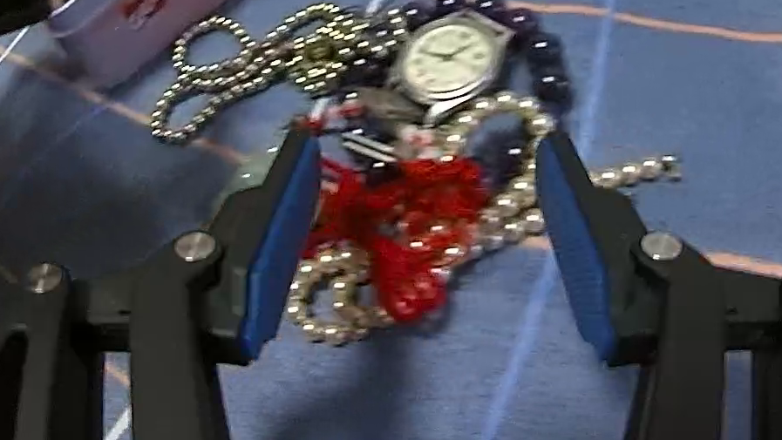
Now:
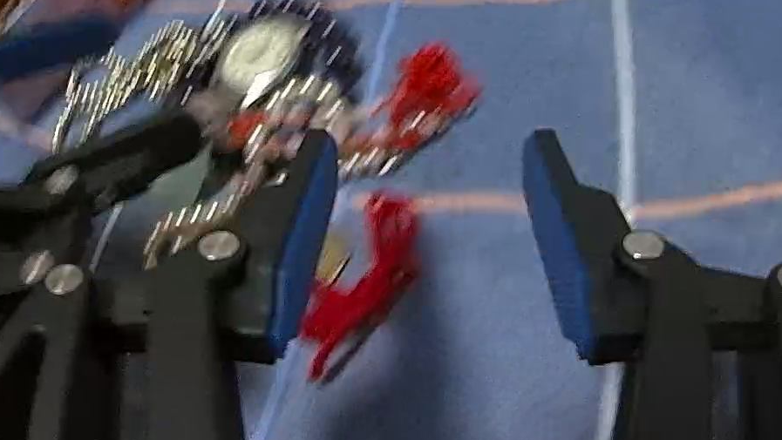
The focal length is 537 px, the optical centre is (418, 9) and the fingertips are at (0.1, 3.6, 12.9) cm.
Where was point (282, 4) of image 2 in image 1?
[479, 1]
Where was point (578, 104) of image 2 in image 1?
out of view
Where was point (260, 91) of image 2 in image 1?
[454, 101]
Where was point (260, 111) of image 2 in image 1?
[452, 125]
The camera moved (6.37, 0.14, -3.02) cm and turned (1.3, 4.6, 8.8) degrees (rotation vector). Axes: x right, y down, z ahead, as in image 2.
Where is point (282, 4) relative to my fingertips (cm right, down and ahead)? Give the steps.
In image 1: (479, 1)
Lens distortion: small
With the camera's turn undone = (479, 1) rotated by (-1.3, -4.6, -8.8) degrees = (435, 7)
Parallax in x = 435 - 282 = 153 px
Pixels from centre = 435 - 418 = 17 px
Depth = (focal length × move right - pixels from centre × move ahead) / parallax = (537 × 6.37 - 17 × (-3.02)) / 153 = (3420.69 - (-51.34)) / 153 = 3472.03 / 153 = 22.7 cm
Right of the camera ≈ -5.9 cm
Down from the camera ≈ -0.2 cm
From the fingertips = (right, down, depth) - fingertips = (-5.9, -0.2, 22.7) - (0.1, 3.6, 12.9) = (-6.0, -3.8, 9.8) cm
Is that point where the fingertips would close? no
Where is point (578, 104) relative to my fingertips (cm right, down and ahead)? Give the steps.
In image 1: out of view, so can't triangulate
Depth ≈ 17.2 cm
Right of the camera ≈ 5.4 cm
Down from the camera ≈ 3.2 cm
From the fingertips = (right, down, depth) - fingertips = (5.4, 3.2, 17.2) - (0.1, 3.6, 12.9) = (5.3, -0.4, 4.3) cm
Is that point where the fingertips would close? no
